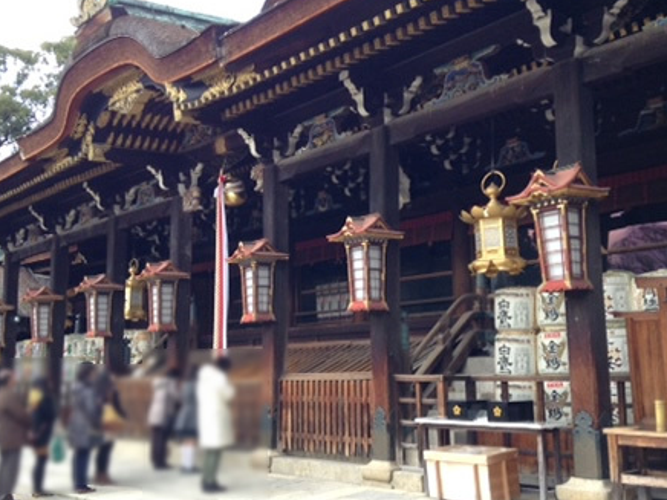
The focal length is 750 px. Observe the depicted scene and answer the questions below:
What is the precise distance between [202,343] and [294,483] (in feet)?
28.6

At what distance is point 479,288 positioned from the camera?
11.4m

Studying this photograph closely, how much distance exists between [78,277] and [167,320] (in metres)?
10.8

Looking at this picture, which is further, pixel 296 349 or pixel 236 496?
pixel 296 349

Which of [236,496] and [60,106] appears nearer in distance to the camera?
[236,496]

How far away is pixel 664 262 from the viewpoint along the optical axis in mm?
10000

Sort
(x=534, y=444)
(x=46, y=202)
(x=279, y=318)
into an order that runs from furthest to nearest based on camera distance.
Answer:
(x=46, y=202) > (x=279, y=318) > (x=534, y=444)

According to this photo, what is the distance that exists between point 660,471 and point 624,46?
3.78m

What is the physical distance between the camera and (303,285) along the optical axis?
15.1 meters

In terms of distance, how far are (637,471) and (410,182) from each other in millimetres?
6755

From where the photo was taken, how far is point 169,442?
1.17 m

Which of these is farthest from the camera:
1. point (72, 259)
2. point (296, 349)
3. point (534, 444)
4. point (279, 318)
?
point (72, 259)

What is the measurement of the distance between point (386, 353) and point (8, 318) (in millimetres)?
12197

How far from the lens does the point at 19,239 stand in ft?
61.0

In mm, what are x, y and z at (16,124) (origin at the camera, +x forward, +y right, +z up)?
(31159, -13133, 5187)

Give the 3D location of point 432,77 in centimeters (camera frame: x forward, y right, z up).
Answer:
(873, 114, 200)

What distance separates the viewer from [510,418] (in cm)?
738

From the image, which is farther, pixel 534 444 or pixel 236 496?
pixel 534 444

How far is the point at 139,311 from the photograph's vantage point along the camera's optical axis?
1500 cm

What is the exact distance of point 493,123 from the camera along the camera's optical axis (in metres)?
10.5

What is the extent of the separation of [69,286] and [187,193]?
9994 mm

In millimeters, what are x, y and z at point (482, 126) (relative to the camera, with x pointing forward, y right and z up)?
(10736, 2124, 1763)

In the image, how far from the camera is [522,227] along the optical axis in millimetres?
11299
